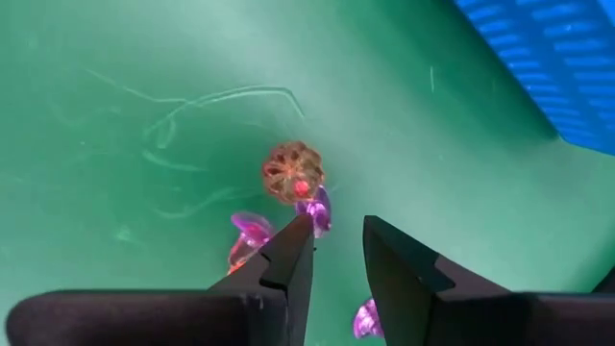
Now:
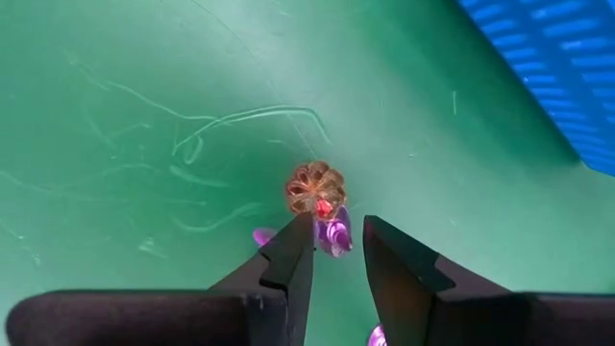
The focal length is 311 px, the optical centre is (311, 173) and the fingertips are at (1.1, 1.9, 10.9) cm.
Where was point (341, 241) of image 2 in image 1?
[321, 222]
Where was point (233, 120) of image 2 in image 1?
[207, 102]
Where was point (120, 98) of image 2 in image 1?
[85, 82]
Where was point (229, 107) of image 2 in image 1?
[201, 88]
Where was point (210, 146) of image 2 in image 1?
[183, 129]
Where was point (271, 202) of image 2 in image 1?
[248, 185]
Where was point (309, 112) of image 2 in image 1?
[285, 92]
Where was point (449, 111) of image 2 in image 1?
[428, 88]
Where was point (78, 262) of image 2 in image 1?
[51, 255]
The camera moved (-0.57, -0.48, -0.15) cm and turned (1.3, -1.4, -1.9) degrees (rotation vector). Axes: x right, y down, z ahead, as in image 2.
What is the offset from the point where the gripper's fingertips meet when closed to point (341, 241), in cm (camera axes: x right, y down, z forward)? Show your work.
Same point in image 1: (321, 222)
Lens distortion: small
Without the rotation = (321, 222) rotated by (-1.3, 1.4, 1.9) degrees = (327, 230)
Shift in x = 327 - 341 = -14 px
Pixels from centre = 327 - 311 = 16 px
Depth = (focal length · move right - pixels from centre · move ahead) / shift = (311 · (-0.57) - 16 · (-0.15)) / (-14) = (-177.27 - (-2.4)) / (-14) = -174.87 / (-14) = 12.5 cm
Right of the camera = (x - centre x) · depth / focal length = (341 - 311) · 12.5 / 311 = 1.2 cm
Down from the camera = (y - centre y) · depth / focal length = (241 - 173) · 12.5 / 311 = 2.7 cm
From the fingertips = (right, down, depth) - fingertips = (1.2, 2.7, 12.5) - (1.1, 1.9, 10.9) = (0.1, 0.8, 1.6) cm
Between the fingers? maybe
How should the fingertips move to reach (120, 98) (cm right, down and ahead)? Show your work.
Same point in image 1: (85, 82)
Lens distortion: small
Without the rotation = (85, 82) rotated by (-1.3, 1.4, 1.9) degrees = (101, 84)
Shift in x = 101 - 120 = -19 px
Pixels from centre = 101 - 311 = -210 px
Depth = (focal length · move right - pixels from centre · move ahead) / shift = (311 · (-0.57) - (-210) · (-0.15)) / (-19) = (-177.27 - 31.5) / (-19) = -208.77 / (-19) = 11.0 cm
Right of the camera = (x - centre x) · depth / focal length = (120 - 311) · 11.0 / 311 = -6.8 cm
Down from the camera = (y - centre y) · depth / focal length = (98 - 173) · 11.0 / 311 = -2.7 cm
From the fingertips = (right, down, depth) - fingertips = (-6.8, -2.7, 11.0) - (1.1, 1.9, 10.9) = (-7.9, -4.6, 0.1) cm
Between the fingers? no
